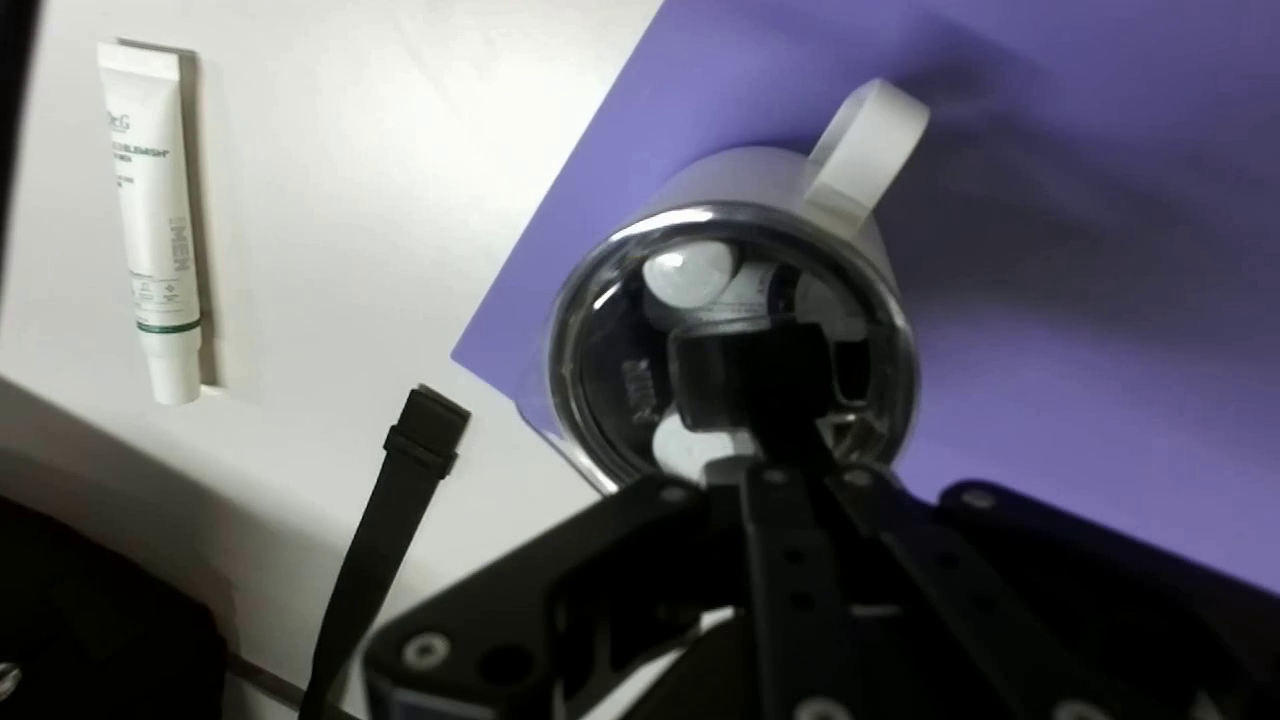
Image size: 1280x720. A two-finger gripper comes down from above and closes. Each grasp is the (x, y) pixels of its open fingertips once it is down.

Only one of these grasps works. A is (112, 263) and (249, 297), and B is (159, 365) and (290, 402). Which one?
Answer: A

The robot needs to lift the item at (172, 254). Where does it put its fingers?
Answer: [[116, 249], [234, 230]]

